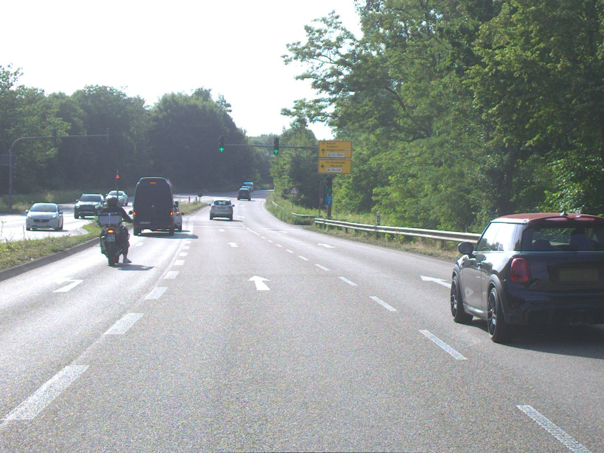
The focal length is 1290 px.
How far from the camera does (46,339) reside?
48.9 ft

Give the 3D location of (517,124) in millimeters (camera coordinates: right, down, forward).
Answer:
(6240, -2920, 37380)

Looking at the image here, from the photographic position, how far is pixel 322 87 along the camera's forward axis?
68.6m

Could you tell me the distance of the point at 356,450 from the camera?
8.18 meters

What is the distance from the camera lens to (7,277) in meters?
26.3

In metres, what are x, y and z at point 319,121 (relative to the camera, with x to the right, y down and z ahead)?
(0.93, -5.41, 67.00)

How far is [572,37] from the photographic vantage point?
32.6 meters

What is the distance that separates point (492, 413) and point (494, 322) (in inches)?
221

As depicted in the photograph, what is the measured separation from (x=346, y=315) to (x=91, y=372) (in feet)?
21.6

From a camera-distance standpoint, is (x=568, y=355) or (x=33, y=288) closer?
(x=568, y=355)

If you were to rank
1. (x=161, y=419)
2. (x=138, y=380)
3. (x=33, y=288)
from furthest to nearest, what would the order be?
(x=33, y=288), (x=138, y=380), (x=161, y=419)

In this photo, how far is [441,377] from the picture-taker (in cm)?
1162

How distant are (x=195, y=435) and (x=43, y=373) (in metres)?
3.58

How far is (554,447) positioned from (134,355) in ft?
19.7

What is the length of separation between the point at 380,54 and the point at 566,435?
59.8 meters

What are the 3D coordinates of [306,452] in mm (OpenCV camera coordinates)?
(31, 1405, 8110)

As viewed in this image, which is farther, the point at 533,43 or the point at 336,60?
the point at 336,60

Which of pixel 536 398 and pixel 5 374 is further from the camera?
pixel 5 374

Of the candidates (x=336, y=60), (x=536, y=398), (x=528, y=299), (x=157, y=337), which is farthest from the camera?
(x=336, y=60)

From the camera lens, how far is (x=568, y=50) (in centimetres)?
3259

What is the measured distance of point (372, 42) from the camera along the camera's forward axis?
227 ft

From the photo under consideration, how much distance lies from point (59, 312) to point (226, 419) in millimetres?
9933

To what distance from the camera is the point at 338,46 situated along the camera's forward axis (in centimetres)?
6802
